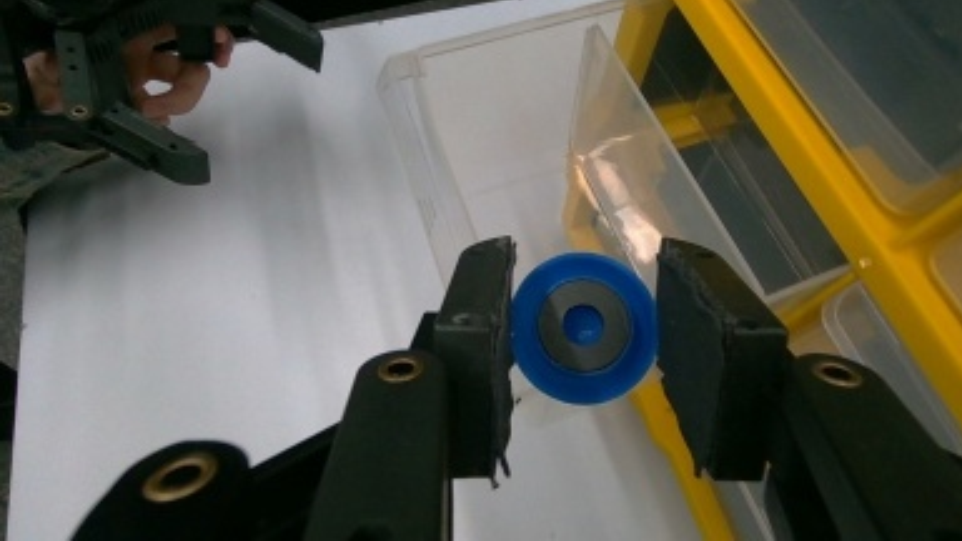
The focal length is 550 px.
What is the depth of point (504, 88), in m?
0.205
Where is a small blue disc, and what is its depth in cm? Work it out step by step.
Position in the image: (584, 309)
Opposite edges: (584, 254), (584, 404)
Apparent size = 404 - 254 = 150 px
Actual size ≈ 2.4 cm
Distance = focal length · actual size / apparent size = 550 · 2.4 / 150 = 8.8 cm
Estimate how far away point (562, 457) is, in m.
0.308
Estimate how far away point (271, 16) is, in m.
0.289
